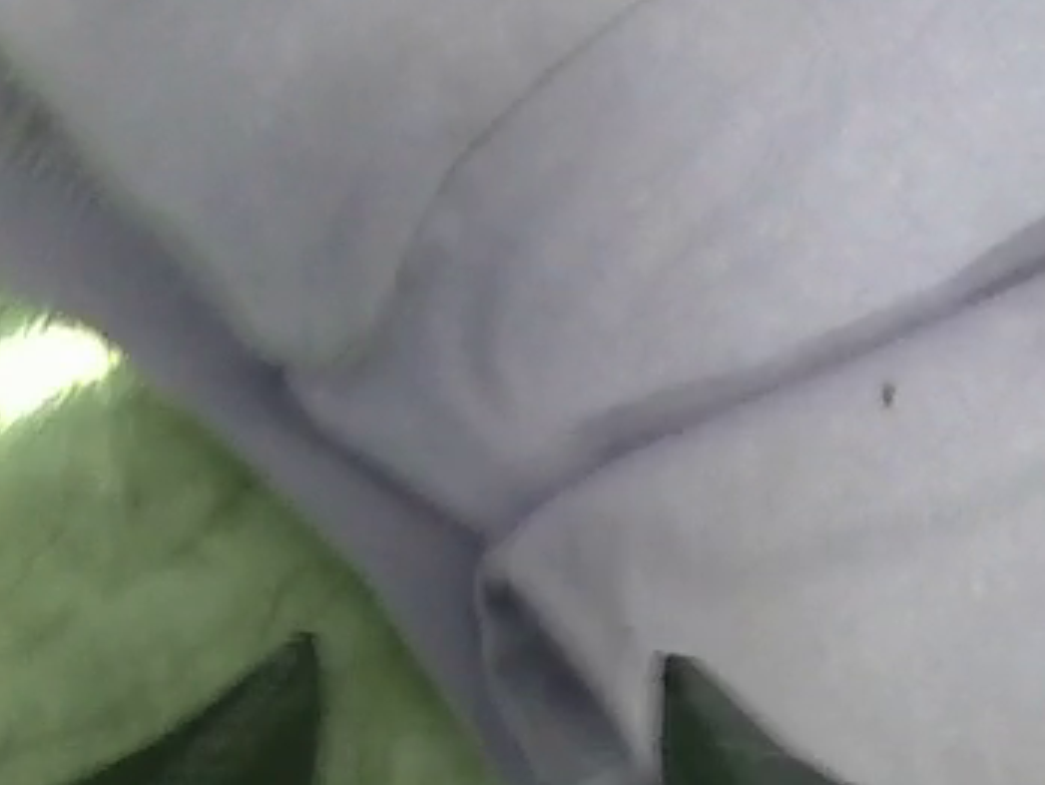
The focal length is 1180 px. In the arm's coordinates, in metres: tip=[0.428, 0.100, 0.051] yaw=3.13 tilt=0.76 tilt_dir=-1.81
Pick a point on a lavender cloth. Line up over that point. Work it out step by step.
Lavender cloth: pixel (887, 268)
Spot straight below the gripper: (459, 632)
Offset right in the picture ≈ 0.067 m
Offset up in the picture ≈ 0.055 m
Picture right, in the arm's axes = (cos(yaw), sin(yaw)) = (cos(3.13), sin(3.13)) = (-1.000, 0.012)
Picture up, in the arm's axes = (-sin(yaw), cos(yaw)) = (-0.012, -1.000)
Move = offset right * picture right + offset up * picture up = 0.067 * (-1.000, 0.012) + 0.055 * (-0.012, -1.000) = (-0.068, -0.054) m
Goal = tip + move = (0.428, 0.100) + (-0.068, -0.054) = (0.360, 0.046) m
Length of the move = sqrt((-0.068)^2 + (-0.054)^2) = 0.087 m
Already lined up (within 0.02 m)? 0.087 >= 0.02, so no
